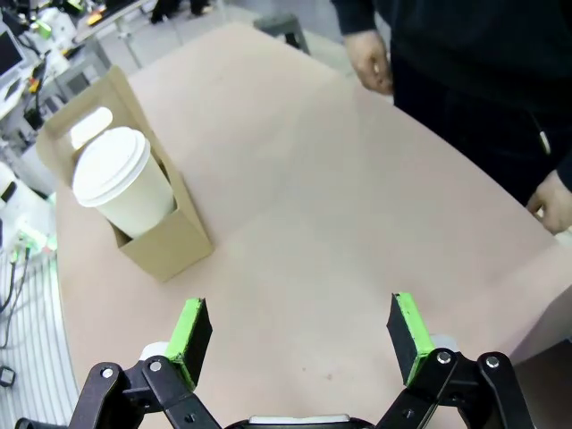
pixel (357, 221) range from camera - 380 millimeters.
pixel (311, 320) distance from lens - 327 millimeters.
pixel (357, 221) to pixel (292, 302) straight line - 122 millimeters.
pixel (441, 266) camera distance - 324 millimeters.
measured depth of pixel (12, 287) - 613 millimeters.
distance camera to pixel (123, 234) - 367 millimeters.
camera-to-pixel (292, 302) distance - 343 millimeters.
